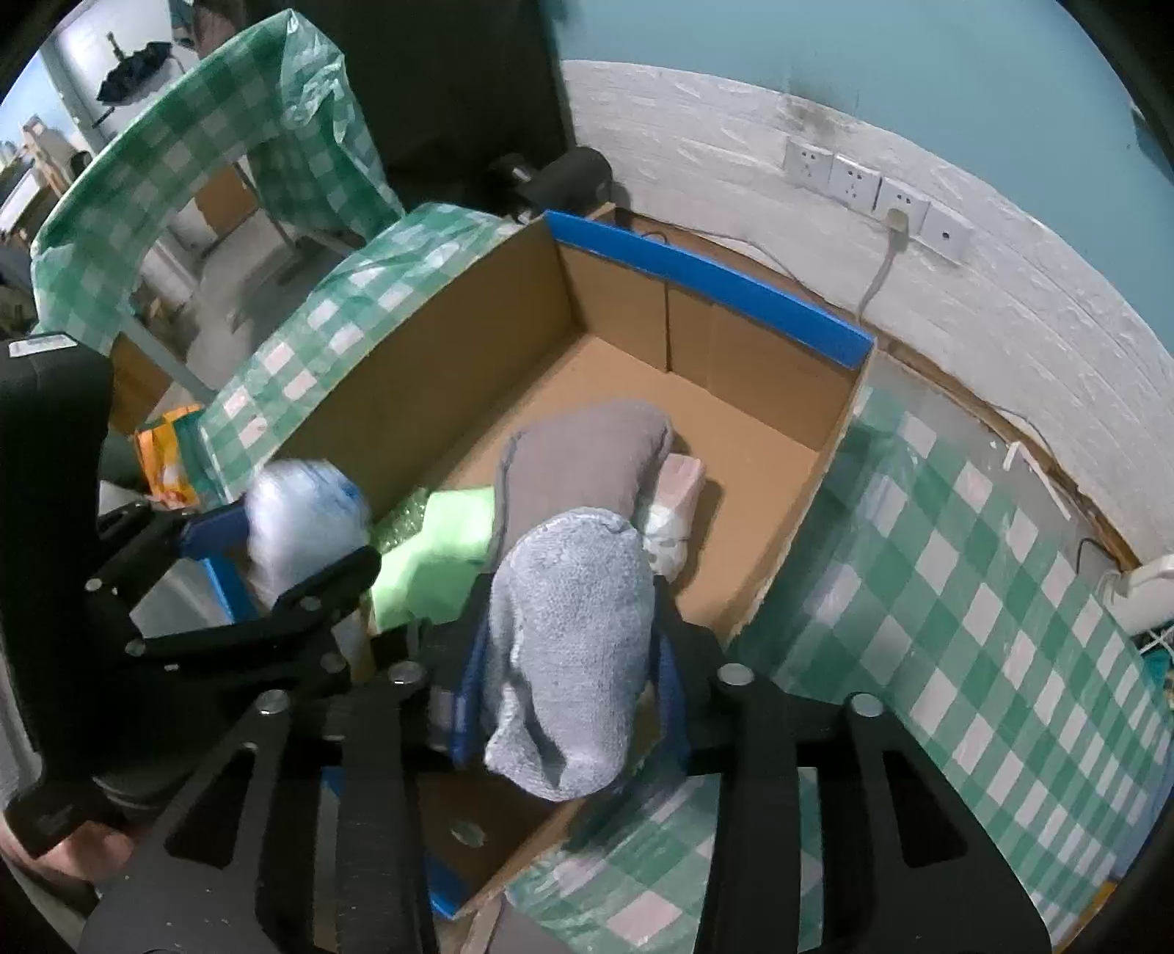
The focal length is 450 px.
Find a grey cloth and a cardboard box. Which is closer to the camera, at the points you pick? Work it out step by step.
Grey cloth: pixel (596, 455), depth ≈ 23.2 cm
Cardboard box: pixel (580, 312), depth ≈ 34.2 cm
Depths: 23.2 < 34.2
Answer: grey cloth
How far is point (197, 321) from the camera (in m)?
1.32
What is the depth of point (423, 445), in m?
0.30
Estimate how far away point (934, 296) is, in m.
0.55
